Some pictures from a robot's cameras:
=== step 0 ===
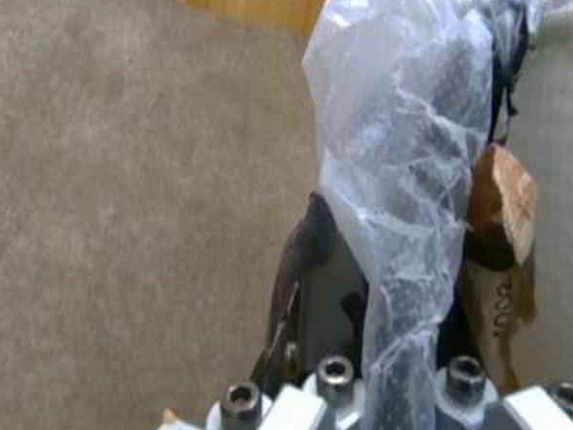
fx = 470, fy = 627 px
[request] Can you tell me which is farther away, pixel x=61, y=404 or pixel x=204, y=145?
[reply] pixel x=204, y=145
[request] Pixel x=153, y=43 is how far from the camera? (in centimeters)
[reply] 72.4
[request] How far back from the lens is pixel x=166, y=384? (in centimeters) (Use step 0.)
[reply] 46.9
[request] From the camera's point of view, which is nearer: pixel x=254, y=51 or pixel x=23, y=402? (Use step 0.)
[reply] pixel x=23, y=402
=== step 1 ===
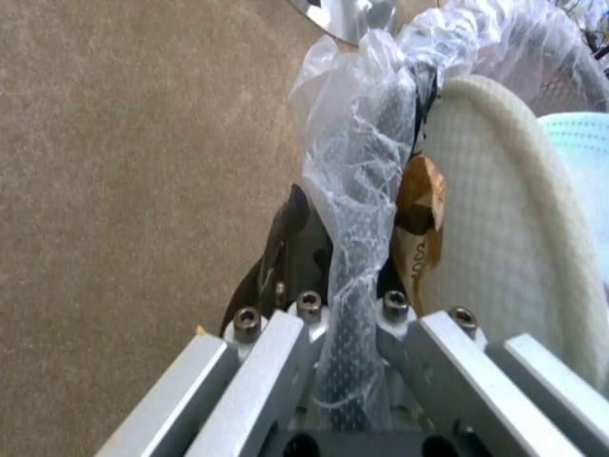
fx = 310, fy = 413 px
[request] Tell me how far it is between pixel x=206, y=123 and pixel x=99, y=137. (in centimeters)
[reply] 16.6
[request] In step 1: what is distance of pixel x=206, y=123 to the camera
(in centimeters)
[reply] 54.4
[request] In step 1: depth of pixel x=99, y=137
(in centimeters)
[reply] 44.5
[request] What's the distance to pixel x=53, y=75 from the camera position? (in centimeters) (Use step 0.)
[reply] 64.0
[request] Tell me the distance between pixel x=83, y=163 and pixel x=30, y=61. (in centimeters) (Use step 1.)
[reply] 13.5
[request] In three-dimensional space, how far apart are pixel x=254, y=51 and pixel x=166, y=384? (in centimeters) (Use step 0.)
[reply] 45.3
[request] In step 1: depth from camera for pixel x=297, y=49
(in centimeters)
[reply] 73.2
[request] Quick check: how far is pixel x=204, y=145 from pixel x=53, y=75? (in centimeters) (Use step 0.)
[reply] 20.0
